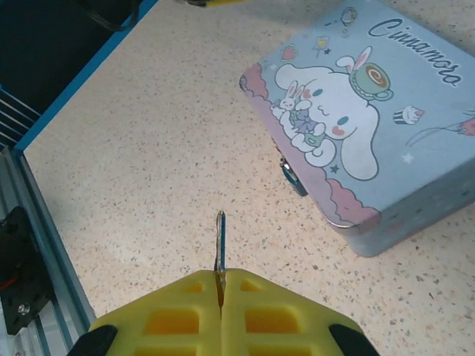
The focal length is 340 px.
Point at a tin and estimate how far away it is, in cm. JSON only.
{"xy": [372, 123], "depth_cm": 21.9}
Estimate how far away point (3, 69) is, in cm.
63.3
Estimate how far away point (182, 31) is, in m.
0.554
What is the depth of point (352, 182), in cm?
20.7
